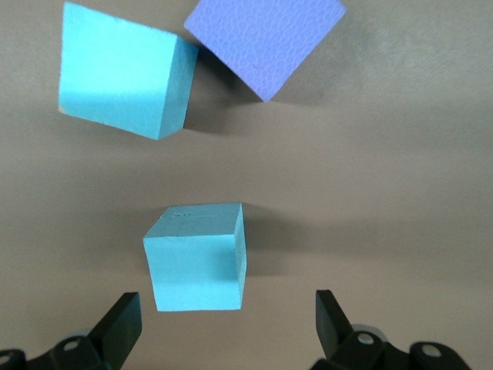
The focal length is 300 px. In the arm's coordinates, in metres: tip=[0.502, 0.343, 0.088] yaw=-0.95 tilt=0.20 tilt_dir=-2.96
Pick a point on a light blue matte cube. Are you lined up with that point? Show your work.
Light blue matte cube: pixel (196, 250)
Where the gripper would land: (235, 263)
Gap right in the image ~ -0.025 m
Gap up in the image ~ 0.009 m
Image right, in the arm's axes = (cos(yaw), sin(yaw)) = (cos(-0.95), sin(-0.95)) = (0.582, -0.813)
Image up, in the arm's axes = (-sin(yaw), cos(yaw)) = (0.813, 0.582)
Move = gap right * image right + gap up * image up = -0.025 * (0.582, -0.813) + 0.009 * (0.813, 0.582) = (-0.007, 0.026) m
Target = tip + move = (0.502, 0.343) + (-0.007, 0.026) = (0.495, 0.369) m
Length of the move = sqrt((-0.007)**2 + 0.026**2) = 0.027 m
Lined up (within 0.02 m)? 0.027 >= 0.02, so no
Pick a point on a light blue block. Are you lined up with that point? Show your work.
Light blue block: pixel (127, 72)
Where the gripper would land: (235, 263)
Gap right in the image ~ -0.057 m
Gap up in the image ~ 0.118 m
Image right, in the arm's axes = (cos(yaw), sin(yaw)) = (cos(-0.95), sin(-0.95)) = (0.582, -0.813)
Image up, in the arm's axes = (-sin(yaw), cos(yaw)) = (0.813, 0.582)
Move = gap right * image right + gap up * image up = -0.057 * (0.582, -0.813) + 0.118 * (0.813, 0.582) = (0.063, 0.115) m
Target = tip + move = (0.502, 0.343) + (0.063, 0.115) = (0.565, 0.458) m
Length of the move = sqrt(0.063**2 + 0.115**2) = 0.131 m
Lined up (within 0.02 m)? 0.131 >= 0.02, so no
